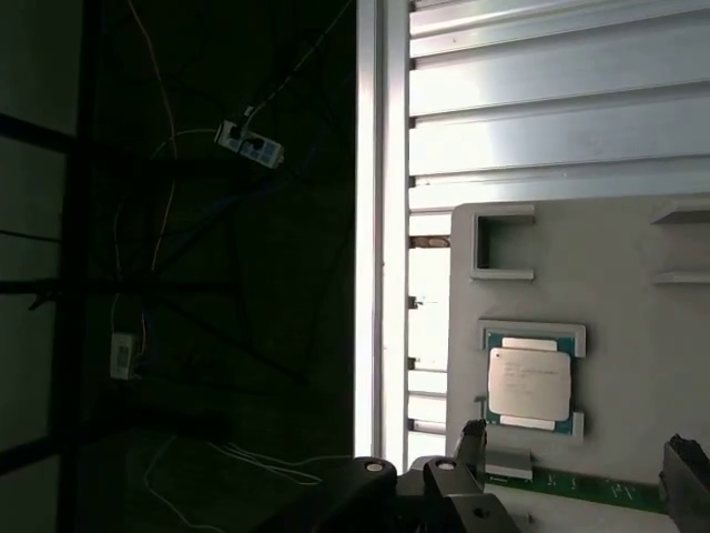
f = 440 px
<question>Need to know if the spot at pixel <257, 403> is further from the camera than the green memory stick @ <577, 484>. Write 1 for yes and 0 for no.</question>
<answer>1</answer>
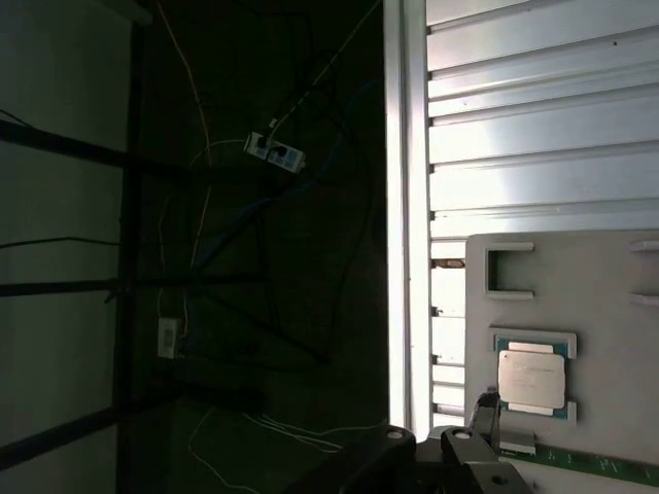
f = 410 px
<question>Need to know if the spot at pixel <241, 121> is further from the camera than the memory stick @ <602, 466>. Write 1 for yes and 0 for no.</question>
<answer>1</answer>
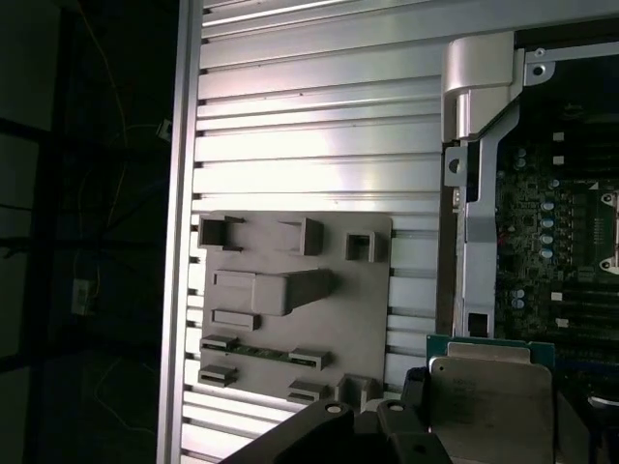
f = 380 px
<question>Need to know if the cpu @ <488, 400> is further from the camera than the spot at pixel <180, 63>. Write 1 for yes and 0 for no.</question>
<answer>0</answer>
